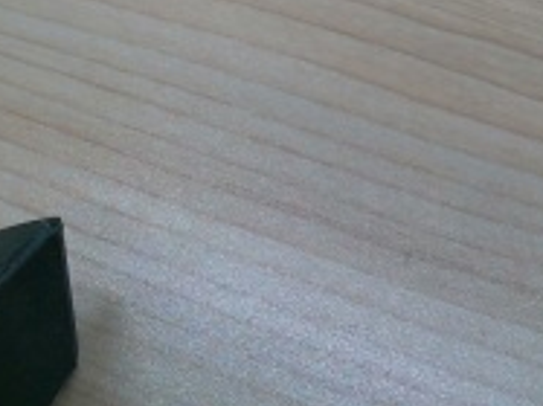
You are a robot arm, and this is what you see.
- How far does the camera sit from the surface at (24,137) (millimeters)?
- approx. 121 mm
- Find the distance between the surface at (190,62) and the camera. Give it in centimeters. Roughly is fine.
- approx. 13 cm
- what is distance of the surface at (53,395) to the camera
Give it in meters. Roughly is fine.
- approx. 0.09 m
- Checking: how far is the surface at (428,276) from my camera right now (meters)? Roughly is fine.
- approx. 0.10 m
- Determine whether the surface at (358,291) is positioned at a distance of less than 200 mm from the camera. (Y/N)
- Y
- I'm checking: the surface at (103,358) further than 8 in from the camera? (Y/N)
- N
